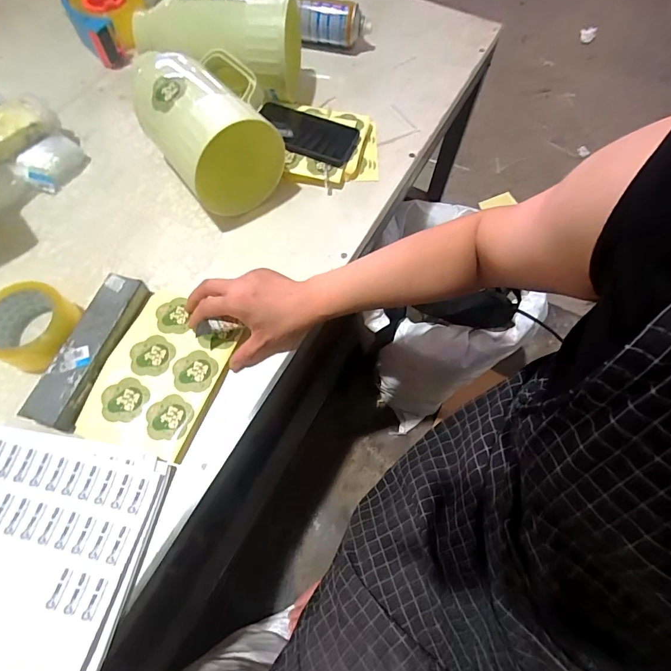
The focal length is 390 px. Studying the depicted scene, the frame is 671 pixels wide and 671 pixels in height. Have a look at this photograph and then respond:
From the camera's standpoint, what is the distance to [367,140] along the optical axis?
68.7 cm

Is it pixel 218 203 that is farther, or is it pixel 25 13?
pixel 25 13

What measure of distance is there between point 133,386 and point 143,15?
1.988 feet

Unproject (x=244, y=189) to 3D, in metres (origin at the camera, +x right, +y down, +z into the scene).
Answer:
(-0.129, -0.206, 0.563)

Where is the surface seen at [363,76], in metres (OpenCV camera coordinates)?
(0.057, -0.509, 0.788)

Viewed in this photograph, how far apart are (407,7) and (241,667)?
1.285 m

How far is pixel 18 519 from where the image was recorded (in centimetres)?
39.8

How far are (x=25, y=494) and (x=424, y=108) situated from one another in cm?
85.6

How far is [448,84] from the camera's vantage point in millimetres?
763

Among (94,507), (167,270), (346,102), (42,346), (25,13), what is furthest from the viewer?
(25,13)

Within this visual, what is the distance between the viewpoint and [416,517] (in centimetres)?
43.2

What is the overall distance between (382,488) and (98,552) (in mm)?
321

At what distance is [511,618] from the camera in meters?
0.367

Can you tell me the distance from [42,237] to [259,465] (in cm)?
61.3

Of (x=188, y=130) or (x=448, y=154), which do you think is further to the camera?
(x=448, y=154)

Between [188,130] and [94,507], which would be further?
[188,130]

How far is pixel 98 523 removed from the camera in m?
0.397

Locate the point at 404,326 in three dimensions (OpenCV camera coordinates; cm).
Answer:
(12.5, -1.4, 69.7)

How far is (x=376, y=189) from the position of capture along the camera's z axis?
64.1 cm

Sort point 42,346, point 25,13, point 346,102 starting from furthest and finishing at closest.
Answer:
point 25,13 > point 346,102 > point 42,346

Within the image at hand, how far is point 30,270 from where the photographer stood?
1.820 feet

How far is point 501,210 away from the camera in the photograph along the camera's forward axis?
395 millimetres

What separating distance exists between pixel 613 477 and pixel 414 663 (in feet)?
0.914
